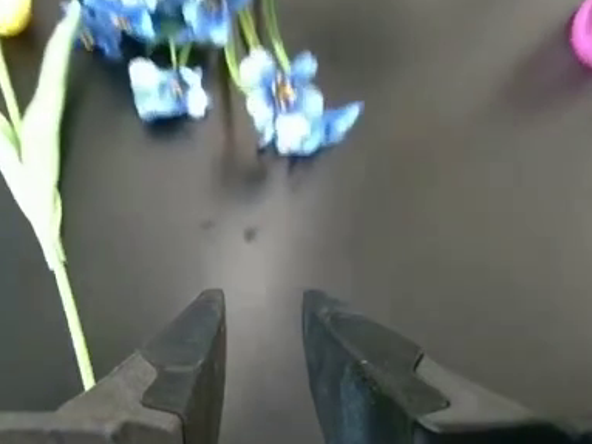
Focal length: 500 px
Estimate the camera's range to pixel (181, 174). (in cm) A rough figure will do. 23 centimetres
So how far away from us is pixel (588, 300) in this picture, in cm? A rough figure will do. 28 centimetres
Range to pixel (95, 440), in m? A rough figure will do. 0.03 metres
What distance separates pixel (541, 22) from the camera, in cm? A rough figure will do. 32 centimetres
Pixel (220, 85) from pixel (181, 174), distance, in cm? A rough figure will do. 5 centimetres
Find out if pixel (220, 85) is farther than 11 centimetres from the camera yes
